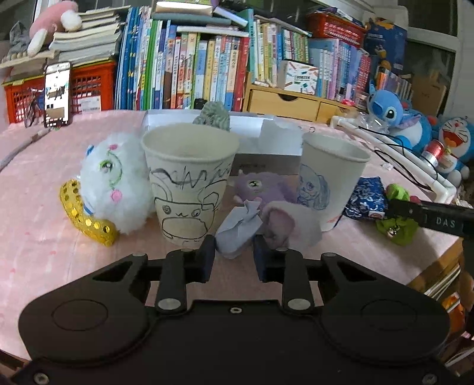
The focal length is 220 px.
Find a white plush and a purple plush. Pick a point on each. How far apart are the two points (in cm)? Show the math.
White plush: at (115, 190), depth ≈ 15.1 cm
Purple plush: at (267, 187), depth ≈ 22.0 cm
Difference in the image plane ≈ 12.2 cm
Depth difference = 22.0 - 15.1 = 6.9 cm
Distance = √(difference in the image plane² + depth difference²) = √(12.2² + 6.9²) = 14.0 cm
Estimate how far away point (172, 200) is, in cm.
15.6
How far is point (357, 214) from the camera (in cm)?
24.7
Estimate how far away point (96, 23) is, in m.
0.359
